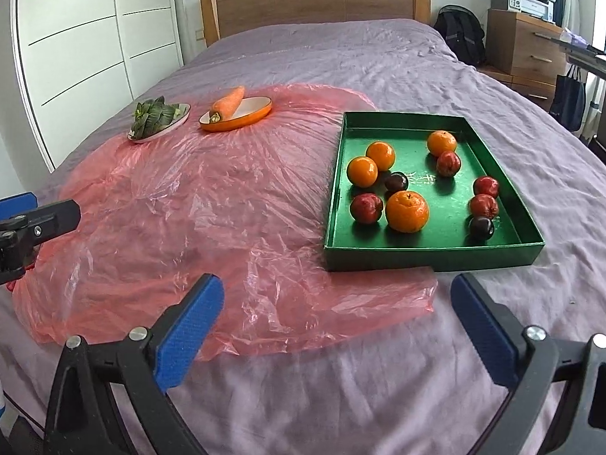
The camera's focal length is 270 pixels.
Question: the red fruit located at (366, 207) how wide
(A) 3 centimetres
(B) 7 centimetres
Answer: A

Question: Seen from the camera, which is farther off, the red fruit located at (366, 207) or the purple bed cover?
(A) the purple bed cover
(B) the red fruit
Answer: B

Question: is the biggest orange located at (407, 209) over 2.2 centimetres wide
(A) Yes
(B) No
Answer: A

